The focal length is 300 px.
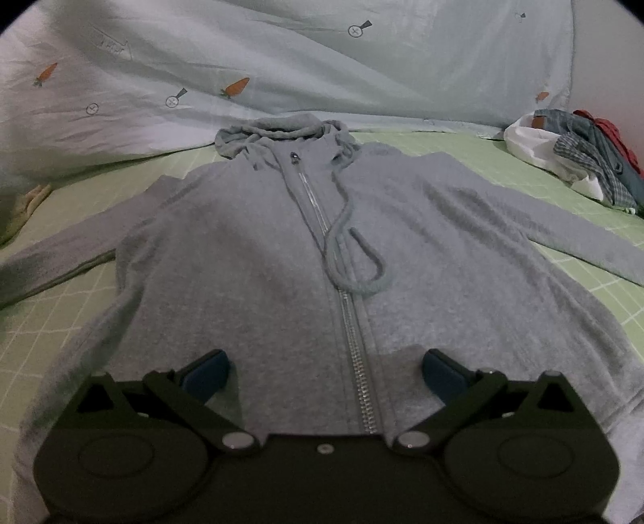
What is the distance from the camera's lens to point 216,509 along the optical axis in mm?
35

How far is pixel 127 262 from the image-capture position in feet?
0.698

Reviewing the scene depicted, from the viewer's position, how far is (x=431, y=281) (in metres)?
0.193

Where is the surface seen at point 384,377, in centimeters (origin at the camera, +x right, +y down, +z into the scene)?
(2.7, 4.9, 14.2)

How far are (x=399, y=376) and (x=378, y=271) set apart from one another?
8.0 cm

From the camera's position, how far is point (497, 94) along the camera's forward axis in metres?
0.576

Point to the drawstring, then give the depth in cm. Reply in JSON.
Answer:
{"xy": [331, 258], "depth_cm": 21.0}

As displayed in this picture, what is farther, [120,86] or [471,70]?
[471,70]

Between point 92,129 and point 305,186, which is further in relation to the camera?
point 92,129

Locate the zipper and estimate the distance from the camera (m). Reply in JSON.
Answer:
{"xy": [358, 355], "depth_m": 0.153}

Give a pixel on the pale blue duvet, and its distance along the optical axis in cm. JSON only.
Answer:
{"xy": [282, 61], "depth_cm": 45.5}

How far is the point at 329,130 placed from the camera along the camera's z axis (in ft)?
1.542

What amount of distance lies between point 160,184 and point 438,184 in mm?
349

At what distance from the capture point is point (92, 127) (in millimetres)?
409

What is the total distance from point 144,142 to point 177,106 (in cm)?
9.5

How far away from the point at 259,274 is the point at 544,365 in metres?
0.190

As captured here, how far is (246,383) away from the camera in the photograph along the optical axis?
0.139 m

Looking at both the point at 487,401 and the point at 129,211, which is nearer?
the point at 487,401

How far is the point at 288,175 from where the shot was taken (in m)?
0.325

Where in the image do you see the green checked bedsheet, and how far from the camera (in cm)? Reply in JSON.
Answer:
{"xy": [479, 156], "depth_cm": 49.0}

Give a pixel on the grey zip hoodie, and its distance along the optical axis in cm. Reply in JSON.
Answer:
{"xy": [250, 250], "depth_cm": 22.1}

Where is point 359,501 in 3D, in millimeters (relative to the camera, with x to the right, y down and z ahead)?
(5, 37, 39)
